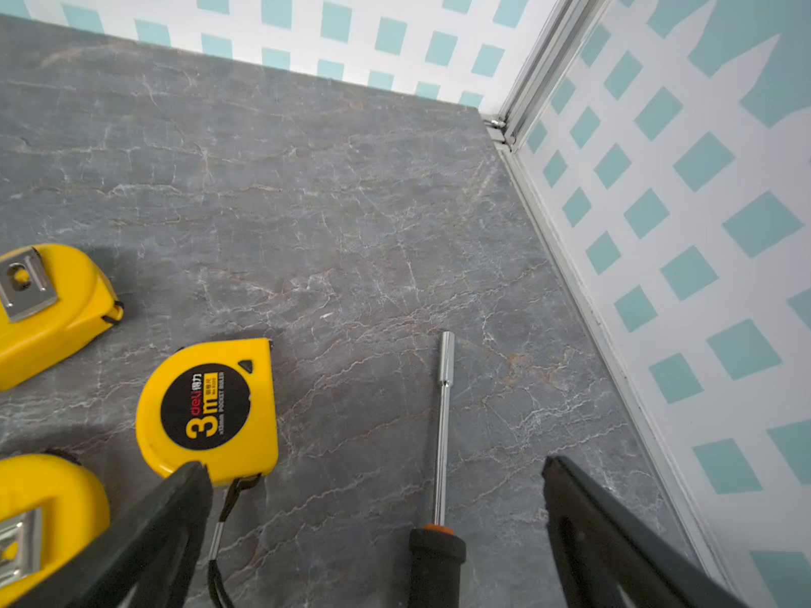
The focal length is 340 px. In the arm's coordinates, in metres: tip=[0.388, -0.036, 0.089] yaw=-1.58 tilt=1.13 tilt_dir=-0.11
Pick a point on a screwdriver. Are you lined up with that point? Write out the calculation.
Screwdriver: pixel (442, 431)
Going straight down, the gripper lands at: (334, 525)
Error right in the picture: about 0.055 m
Error up in the picture: about 0.042 m
Picture right, in the arm's axes = (cos(yaw), sin(yaw)) = (cos(-1.58), sin(-1.58)) = (-0.009, -1.000)
Picture up, in the arm's axes = (-sin(yaw), cos(yaw)) = (1.000, -0.009)
Move = error right * picture right + error up * picture up = 0.055 * (-0.009, -1.000) + 0.042 * (1.000, -0.009) = (0.042, -0.055) m
New position = tip + move = (0.388, -0.036) + (0.042, -0.055) = (0.430, -0.091) m
Length of the move = sqrt(0.042^2 + (-0.055)^2) = 0.069 m
Lined up (within 0.02 m)? 0.069 >= 0.02, so no
